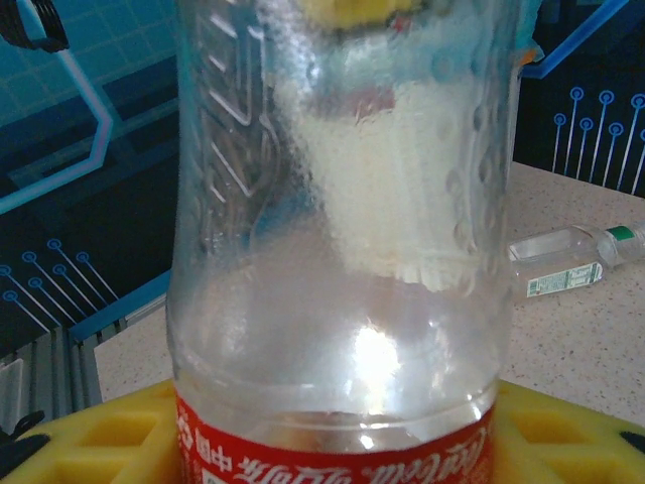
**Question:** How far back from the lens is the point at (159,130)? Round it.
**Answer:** The point at (159,130) sits about 60 cm away.

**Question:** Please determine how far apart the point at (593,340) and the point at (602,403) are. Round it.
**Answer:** They're about 7 cm apart.

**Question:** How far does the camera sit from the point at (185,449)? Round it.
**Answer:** Somewhere near 6 cm.

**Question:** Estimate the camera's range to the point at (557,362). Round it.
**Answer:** 38 cm from the camera.

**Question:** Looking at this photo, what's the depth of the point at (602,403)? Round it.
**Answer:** Somewhere near 34 cm.

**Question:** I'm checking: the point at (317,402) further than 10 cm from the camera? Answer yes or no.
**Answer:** no

